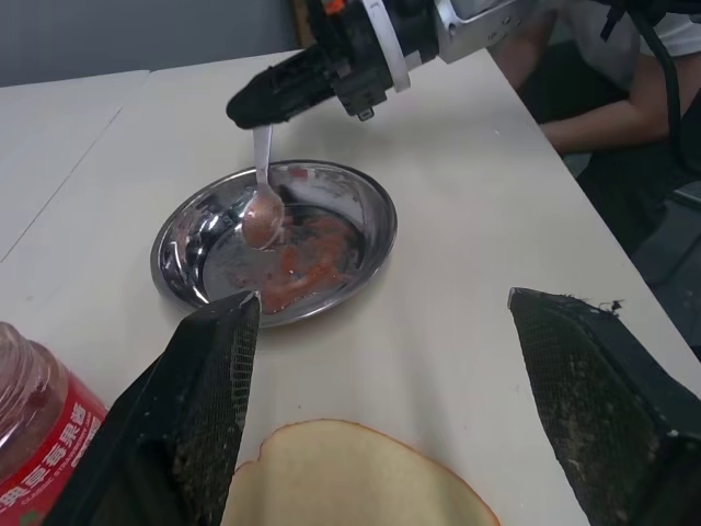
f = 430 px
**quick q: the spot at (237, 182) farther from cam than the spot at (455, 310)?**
Yes

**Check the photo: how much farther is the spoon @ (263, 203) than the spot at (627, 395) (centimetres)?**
Approx. 21.7 centimeters

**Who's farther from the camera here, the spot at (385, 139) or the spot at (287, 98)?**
The spot at (385, 139)

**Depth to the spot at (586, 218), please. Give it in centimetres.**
Approx. 25.7 centimeters

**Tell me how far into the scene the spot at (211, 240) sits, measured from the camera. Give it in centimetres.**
Approx. 26.7 centimeters

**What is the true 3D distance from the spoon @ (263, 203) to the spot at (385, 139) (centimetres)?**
Approx. 11.9 centimeters

